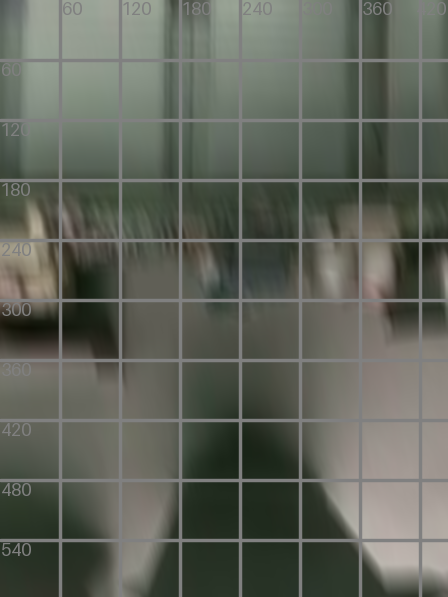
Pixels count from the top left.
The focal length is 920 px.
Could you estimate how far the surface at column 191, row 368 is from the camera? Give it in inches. The surface at column 191, row 368 sits about 7.7 inches away.
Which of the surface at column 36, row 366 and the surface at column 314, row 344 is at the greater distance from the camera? It would be the surface at column 314, row 344.
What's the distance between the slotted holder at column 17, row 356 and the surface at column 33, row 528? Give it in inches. Around 2.1 inches.
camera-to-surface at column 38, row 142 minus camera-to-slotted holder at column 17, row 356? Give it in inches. by 1.8 inches
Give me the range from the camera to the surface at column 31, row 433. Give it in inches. Around 7.6 inches.
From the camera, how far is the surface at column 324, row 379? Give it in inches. About 7.7 inches from the camera.
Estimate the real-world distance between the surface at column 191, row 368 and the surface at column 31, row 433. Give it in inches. About 1.4 inches apart.
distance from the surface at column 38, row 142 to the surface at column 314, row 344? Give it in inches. I get 2.9 inches.
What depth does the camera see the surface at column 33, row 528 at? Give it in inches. 7.6 inches from the camera.
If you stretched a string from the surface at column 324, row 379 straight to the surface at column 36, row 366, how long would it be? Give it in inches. Roughly 2.6 inches in a straight line.
